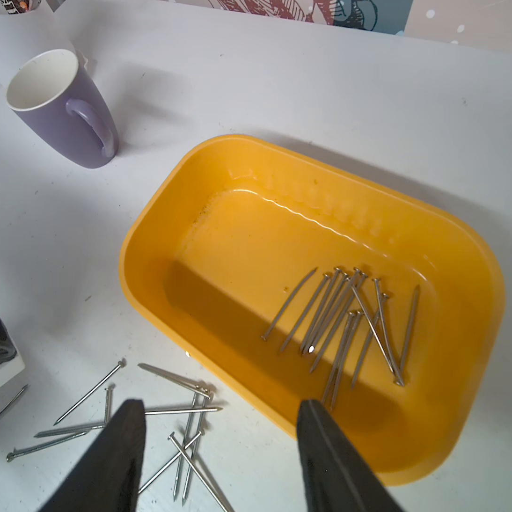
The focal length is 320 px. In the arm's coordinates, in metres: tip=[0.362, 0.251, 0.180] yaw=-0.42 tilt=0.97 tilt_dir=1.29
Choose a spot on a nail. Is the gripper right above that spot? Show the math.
Nail: pixel (303, 280)
Going straight down, the gripper lands at: (255, 415)
Offset right in the image ≈ 0.040 m
Offset up in the image ≈ 0.096 m
Image right, in the arm's axes = (cos(yaw), sin(yaw)) = (cos(-0.42), sin(-0.42)) = (0.913, -0.408)
Image up, in the arm's axes = (-sin(yaw), cos(yaw)) = (0.408, 0.913)
Move = offset right · image right + offset up · image up = 0.040 · (0.913, -0.408) + 0.096 · (0.408, 0.913) = (0.076, 0.071) m
New position = tip + move = (0.362, 0.251) + (0.076, 0.071) = (0.438, 0.322) m
Distance to move = √(0.076² + 0.071²) = 0.104 m
Lined up (within 0.02 m)? 0.104 ≥ 0.02, so no
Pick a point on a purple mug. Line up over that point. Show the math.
Purple mug: pixel (66, 99)
Going straight down, the gripper lands at: (255, 415)
Offset right in the image ≈ -0.163 m
Offset up in the image ≈ 0.245 m
Image right, in the arm's axes = (cos(yaw), sin(yaw)) = (cos(-0.42), sin(-0.42)) = (0.913, -0.408)
Image up, in the arm's axes = (-sin(yaw), cos(yaw)) = (0.408, 0.913)
Move = offset right · image right + offset up · image up = -0.163 · (0.913, -0.408) + 0.245 · (0.408, 0.913) = (-0.049, 0.290) m
New position = tip + move = (0.362, 0.251) + (-0.049, 0.290) = (0.313, 0.541) m
Distance to move = √((-0.049)² + 0.290²) = 0.294 m
Lined up already (within 0.02 m)? 0.294 ≥ 0.02, so no
